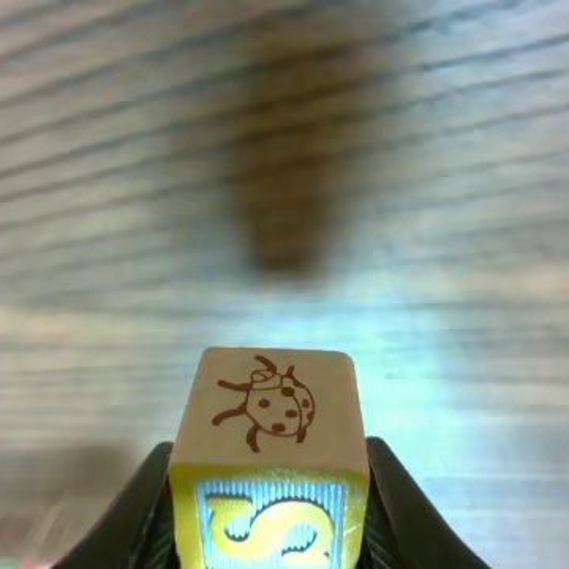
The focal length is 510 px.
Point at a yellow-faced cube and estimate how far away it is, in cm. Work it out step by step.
Location: (269, 471)
Endpoints: (171, 458), (365, 458)
Span in pixels = 365 - 171 = 194 px
True span ~ 2.9 cm
Depth = focal length * true span / span in pixels = 510 * 2.9 / 194 = 7.6 cm
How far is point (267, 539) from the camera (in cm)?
7.9
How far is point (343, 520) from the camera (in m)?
0.077
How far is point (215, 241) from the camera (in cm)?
13.1
